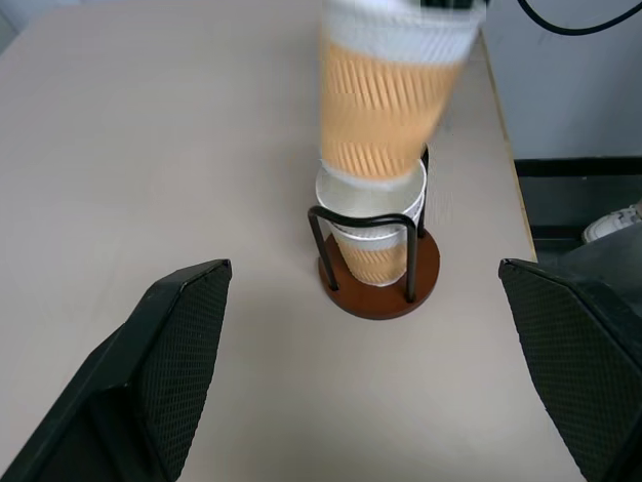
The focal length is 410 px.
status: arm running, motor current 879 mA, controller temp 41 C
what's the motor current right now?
the motor current is 879 mA.
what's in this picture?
paper cups with tan ridged sleeves at a round wooden holder with black rails on a pale table, seen between two black gripper fingers.
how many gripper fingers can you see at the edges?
two fingers
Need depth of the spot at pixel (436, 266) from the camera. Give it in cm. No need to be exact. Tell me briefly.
34cm from the camera.
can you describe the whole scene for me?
a pale tabletop fills most of the view, with a round brown wooden base and black rails holding a paper cup near the middle. another cup with a tan ridged sleeve is just above it, blurry and cut off by the top of the photo. black gripper fingers poke in from both sides, and there's a black cable and part of a shoe off to the right.
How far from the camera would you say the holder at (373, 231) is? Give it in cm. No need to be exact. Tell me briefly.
25cm or so.
